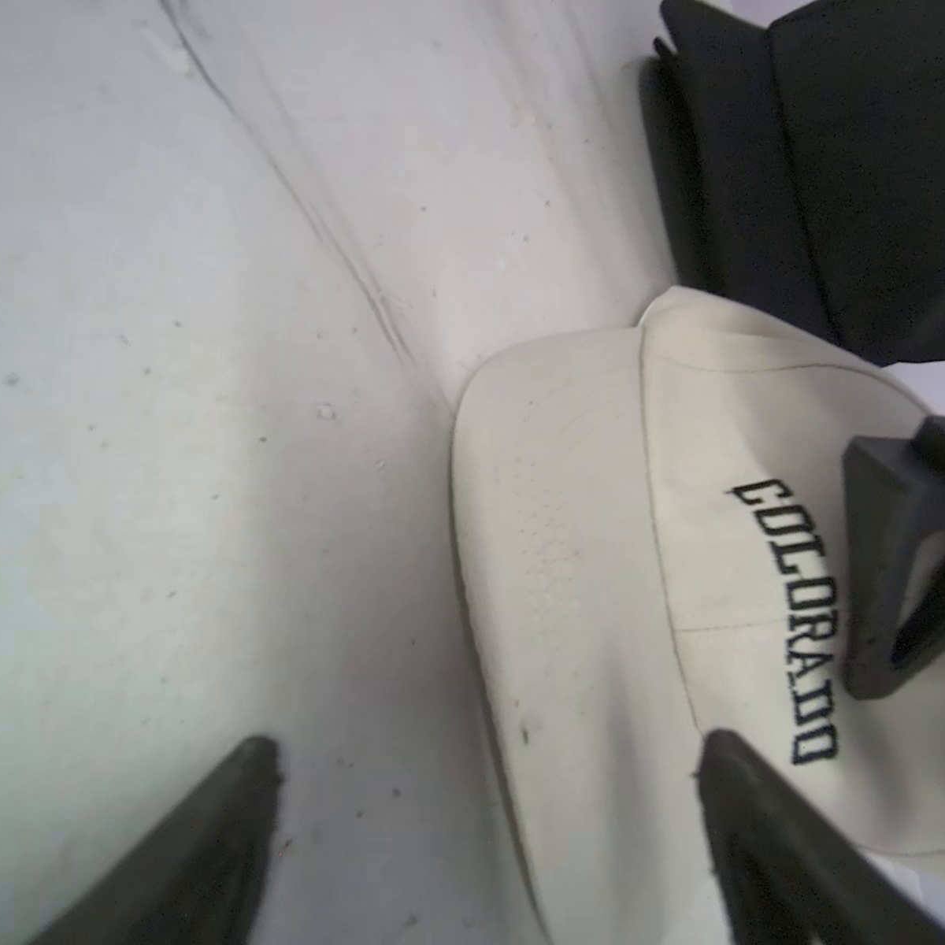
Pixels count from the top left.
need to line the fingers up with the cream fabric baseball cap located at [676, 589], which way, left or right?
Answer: right
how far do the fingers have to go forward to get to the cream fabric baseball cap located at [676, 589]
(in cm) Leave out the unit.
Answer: 6.9
